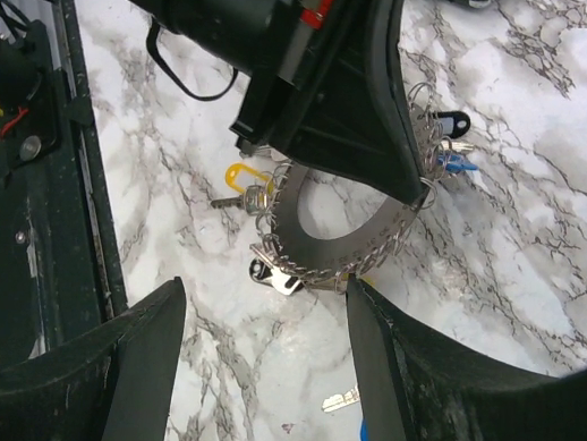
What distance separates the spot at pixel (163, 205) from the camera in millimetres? around 399 mm
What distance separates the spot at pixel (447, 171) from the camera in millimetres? around 318 mm
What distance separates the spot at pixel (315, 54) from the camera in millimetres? around 178 mm
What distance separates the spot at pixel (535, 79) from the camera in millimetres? around 324 mm
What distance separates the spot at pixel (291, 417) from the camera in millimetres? around 306 mm
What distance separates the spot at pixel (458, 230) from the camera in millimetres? around 308 mm
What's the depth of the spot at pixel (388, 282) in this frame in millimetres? around 313 mm
